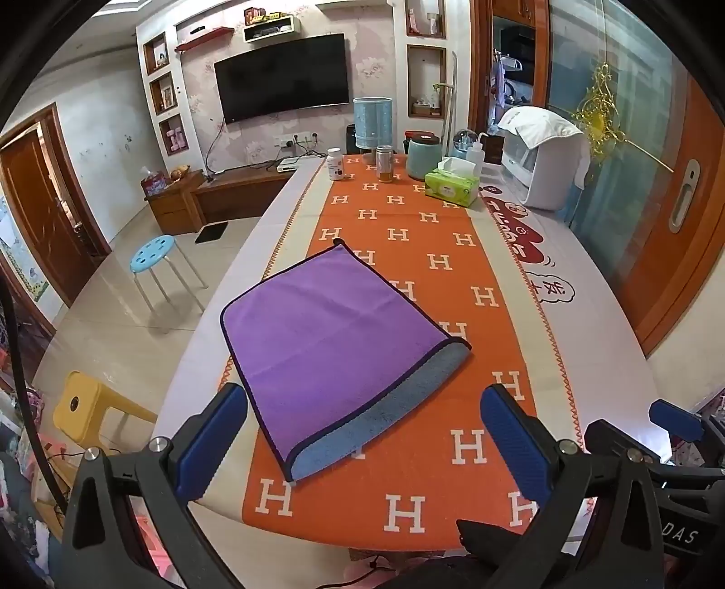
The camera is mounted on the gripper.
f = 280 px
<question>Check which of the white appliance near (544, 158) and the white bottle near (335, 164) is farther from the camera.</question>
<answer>the white bottle</answer>
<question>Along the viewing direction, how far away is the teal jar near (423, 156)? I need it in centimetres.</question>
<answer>approximately 73.3 cm</answer>
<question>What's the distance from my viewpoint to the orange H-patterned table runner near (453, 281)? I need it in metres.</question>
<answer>approximately 0.488 m</answer>
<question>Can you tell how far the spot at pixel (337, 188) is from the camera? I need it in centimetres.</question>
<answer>approximately 77.9 cm</answer>
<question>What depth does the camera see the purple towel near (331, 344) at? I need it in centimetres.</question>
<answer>approximately 40.6 cm</answer>
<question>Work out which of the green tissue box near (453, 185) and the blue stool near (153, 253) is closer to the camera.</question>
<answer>the green tissue box</answer>
